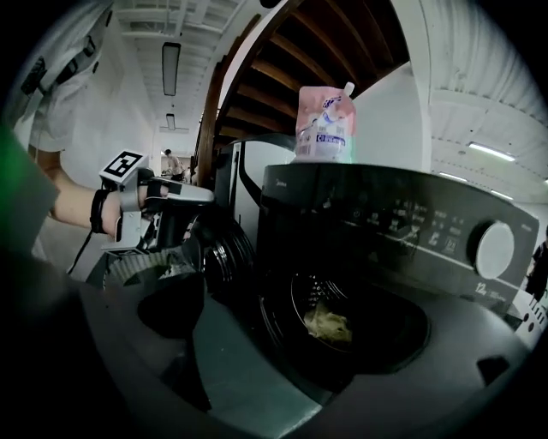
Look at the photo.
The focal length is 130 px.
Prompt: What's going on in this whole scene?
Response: A wide-angle view shows a dark washing machine with its door open, pale fabric in the drum and a pink pouch standing on top. On the left, a person's arm with a black wrist strap holds a gripper device with a black-and-white marker. Behind them are a wooden staircase, white walls and a ceiling with long light fixtures.

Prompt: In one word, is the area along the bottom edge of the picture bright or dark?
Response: Dark

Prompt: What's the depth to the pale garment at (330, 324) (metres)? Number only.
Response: 0.352

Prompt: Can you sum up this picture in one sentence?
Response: A dark front-loading washing machine stands with its door open and some pale fabric inside, while a person at the left holds a gripper device with a square marker on it.

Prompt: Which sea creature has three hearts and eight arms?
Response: An octopus

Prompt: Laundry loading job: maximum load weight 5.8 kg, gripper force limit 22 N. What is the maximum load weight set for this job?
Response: The maximum load weight is 5.8 kg.

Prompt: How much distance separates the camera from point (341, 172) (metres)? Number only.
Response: 0.188

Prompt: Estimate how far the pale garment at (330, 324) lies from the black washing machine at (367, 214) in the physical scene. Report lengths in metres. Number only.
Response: 0.439

